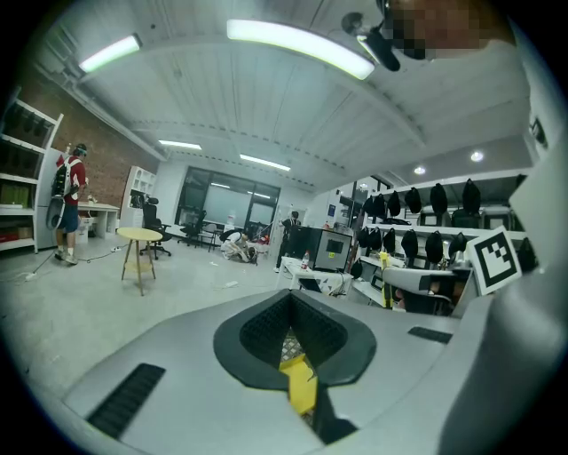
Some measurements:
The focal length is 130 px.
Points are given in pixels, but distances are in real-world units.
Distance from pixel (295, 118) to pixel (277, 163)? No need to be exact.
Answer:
roughly 1.2 meters
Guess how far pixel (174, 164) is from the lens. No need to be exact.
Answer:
3.7 meters or so.
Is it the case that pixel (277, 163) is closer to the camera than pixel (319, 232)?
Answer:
no
